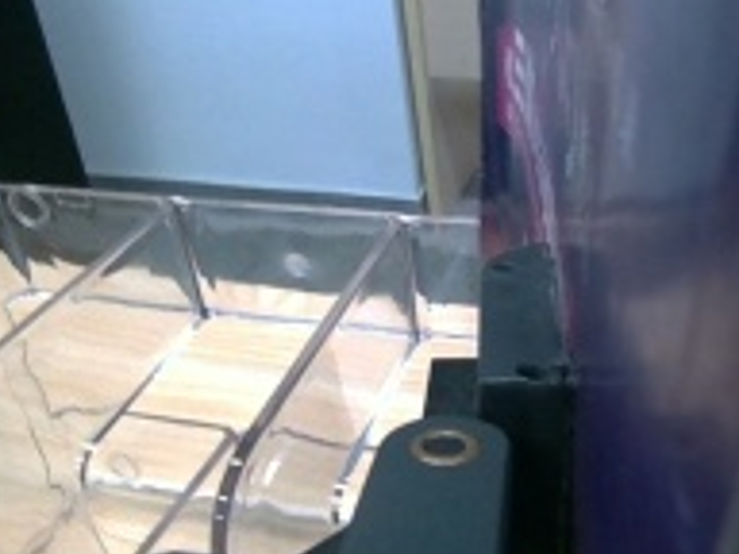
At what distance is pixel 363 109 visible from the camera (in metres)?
1.695

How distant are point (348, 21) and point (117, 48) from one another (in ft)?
1.674

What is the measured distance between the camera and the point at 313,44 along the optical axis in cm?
164.9

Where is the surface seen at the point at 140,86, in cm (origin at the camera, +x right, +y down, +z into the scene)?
(-46.8, -40.0, 184.2)

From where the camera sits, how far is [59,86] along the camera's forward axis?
6.064ft

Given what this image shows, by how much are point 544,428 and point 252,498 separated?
0.113m

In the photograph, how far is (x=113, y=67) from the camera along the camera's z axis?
183.5 centimetres

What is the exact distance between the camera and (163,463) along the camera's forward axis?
15.25 inches

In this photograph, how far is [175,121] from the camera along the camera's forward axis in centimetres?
186.5

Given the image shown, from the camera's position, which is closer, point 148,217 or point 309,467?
point 309,467

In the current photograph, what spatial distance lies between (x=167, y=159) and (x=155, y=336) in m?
1.697

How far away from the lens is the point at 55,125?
179.6 centimetres

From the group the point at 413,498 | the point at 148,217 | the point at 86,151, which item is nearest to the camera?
the point at 413,498

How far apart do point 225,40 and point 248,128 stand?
0.190 metres

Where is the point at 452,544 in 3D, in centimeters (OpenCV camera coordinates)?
(0.6, 2.0, 6.2)

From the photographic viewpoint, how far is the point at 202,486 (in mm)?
371

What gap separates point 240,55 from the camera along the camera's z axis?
171.8cm

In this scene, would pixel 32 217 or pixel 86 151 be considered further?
pixel 86 151

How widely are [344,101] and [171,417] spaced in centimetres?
135.4

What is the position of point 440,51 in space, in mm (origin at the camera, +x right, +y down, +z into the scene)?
(136, -422, 1560)

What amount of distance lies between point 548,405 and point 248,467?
0.364 feet

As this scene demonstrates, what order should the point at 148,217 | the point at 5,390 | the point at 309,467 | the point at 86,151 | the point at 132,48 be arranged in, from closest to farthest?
the point at 309,467
the point at 5,390
the point at 148,217
the point at 132,48
the point at 86,151

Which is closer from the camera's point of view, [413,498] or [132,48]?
[413,498]
